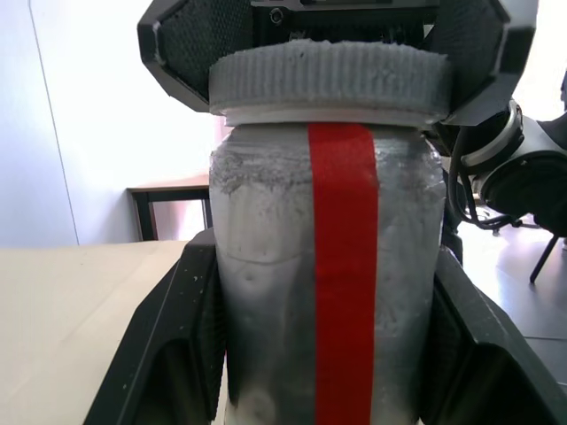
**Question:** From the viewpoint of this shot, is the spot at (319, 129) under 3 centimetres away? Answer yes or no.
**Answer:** no

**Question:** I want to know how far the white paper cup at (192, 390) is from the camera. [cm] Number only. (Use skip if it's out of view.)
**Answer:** skip

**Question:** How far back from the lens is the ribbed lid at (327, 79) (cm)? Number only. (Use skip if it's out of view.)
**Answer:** 5.6

